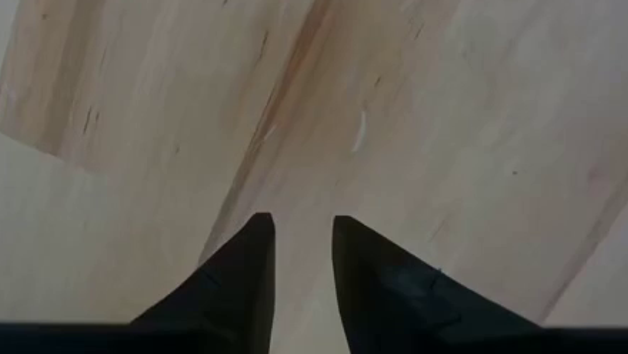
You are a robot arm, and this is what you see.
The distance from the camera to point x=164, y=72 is 15.7cm.
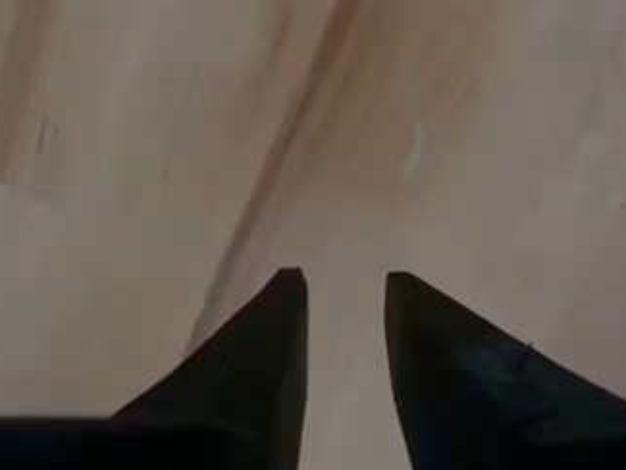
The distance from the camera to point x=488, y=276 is 17.7cm.
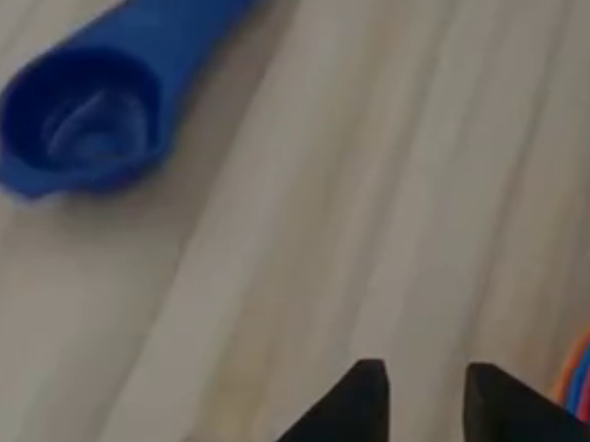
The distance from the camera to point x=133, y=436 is 19.9cm.
